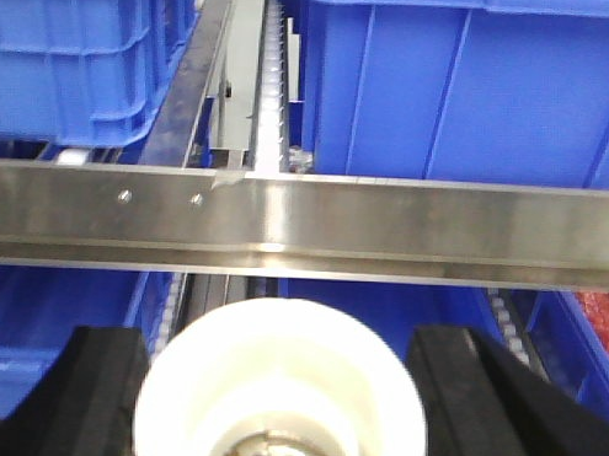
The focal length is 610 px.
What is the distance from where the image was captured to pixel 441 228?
49.6 cm

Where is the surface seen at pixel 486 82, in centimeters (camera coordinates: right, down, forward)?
(13.2, -10.6, 44.7)

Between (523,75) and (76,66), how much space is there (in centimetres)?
34.0

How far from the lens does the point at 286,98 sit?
64.6 cm

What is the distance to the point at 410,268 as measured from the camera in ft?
1.666

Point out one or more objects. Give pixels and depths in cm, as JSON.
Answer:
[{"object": "steel shelf rail", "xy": [276, 218], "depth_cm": 48.2}]

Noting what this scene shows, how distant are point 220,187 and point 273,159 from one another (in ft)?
0.205

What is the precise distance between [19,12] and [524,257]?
0.440 metres

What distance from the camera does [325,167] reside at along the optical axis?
0.494 meters

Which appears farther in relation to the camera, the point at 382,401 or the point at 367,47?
the point at 367,47

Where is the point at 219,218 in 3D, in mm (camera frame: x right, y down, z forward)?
(-67, -8, 482)

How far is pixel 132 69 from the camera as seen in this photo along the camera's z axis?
1.657 feet

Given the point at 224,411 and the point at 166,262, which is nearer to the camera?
the point at 224,411

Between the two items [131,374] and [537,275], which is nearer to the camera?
[131,374]

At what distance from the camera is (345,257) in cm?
50.3

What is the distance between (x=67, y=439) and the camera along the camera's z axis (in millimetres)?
82

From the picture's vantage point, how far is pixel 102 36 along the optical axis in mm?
463

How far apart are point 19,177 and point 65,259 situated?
78 mm
